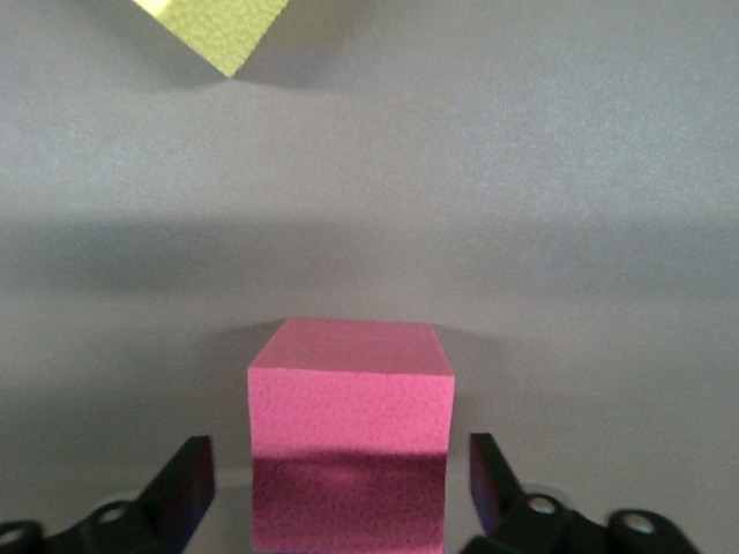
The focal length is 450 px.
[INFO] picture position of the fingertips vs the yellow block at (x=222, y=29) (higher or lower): lower
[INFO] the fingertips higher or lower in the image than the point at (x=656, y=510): higher
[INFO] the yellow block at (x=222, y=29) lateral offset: 4 cm left
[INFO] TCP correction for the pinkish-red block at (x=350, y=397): 0 cm right, 3 cm up
